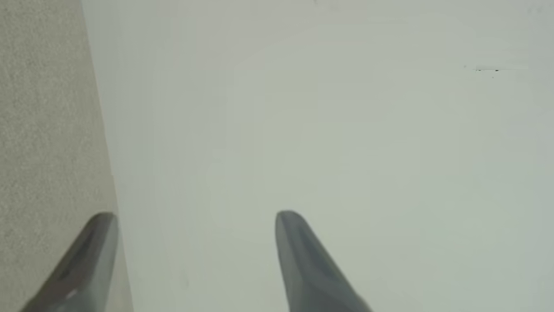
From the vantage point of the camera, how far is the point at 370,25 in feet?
1.92

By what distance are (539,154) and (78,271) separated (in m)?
0.78

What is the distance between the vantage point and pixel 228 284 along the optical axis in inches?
31.35

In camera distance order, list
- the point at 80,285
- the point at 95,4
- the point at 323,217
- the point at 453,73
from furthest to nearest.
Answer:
the point at 323,217
the point at 453,73
the point at 95,4
the point at 80,285

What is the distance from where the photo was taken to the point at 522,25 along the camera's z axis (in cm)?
60.8

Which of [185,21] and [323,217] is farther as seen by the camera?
[323,217]

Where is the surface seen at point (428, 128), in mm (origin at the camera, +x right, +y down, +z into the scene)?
(228, -40, 669)

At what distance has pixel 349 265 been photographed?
794 mm

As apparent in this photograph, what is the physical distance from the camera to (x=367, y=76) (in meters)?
0.62

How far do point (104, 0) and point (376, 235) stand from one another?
1.939ft

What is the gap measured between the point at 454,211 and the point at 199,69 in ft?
1.66

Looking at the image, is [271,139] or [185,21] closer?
[185,21]

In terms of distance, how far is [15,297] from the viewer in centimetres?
20.2

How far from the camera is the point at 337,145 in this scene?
666mm

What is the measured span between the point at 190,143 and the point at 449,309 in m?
0.65

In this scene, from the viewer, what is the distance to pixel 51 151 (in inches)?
10.02

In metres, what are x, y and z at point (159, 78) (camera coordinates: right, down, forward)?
(-0.172, -0.114, 0.581)

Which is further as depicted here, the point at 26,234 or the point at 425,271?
the point at 425,271

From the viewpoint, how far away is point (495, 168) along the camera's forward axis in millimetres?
716

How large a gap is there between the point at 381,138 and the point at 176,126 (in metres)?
0.32

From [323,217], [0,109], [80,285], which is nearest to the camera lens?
[80,285]

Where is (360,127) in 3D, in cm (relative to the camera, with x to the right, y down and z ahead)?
(12.5, -4.3, 65.7)

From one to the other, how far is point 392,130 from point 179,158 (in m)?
0.34
